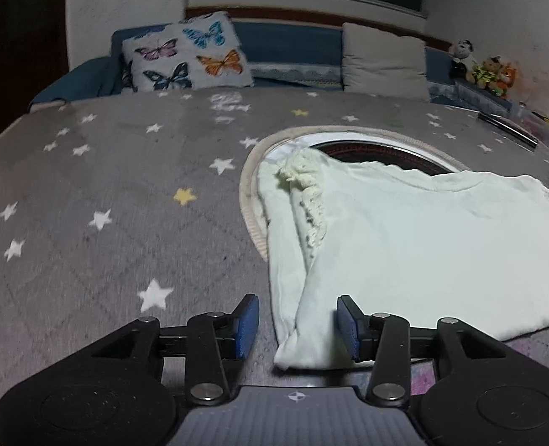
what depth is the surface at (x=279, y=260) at Approximately 0.215 metres.
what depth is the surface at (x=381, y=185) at Approximately 0.297 metres.
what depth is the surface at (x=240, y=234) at Approximately 0.236 metres.
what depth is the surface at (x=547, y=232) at Approximately 0.258 metres.
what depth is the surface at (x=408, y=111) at Approximately 0.520 metres.
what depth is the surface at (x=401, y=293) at Approximately 0.187 metres.
